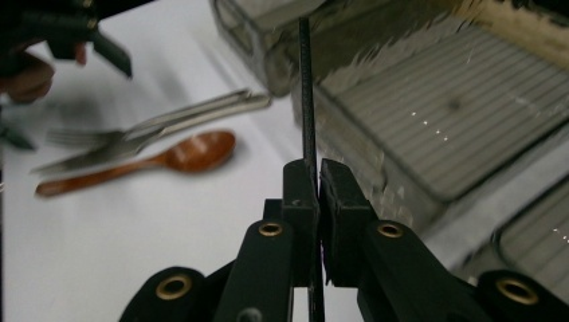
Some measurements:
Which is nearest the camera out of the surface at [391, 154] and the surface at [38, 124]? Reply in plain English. The surface at [391, 154] is nearer the lens.
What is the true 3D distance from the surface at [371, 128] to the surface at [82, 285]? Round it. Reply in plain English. Estimated: 26 cm.
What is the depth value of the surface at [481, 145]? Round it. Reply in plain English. 23 cm or so.
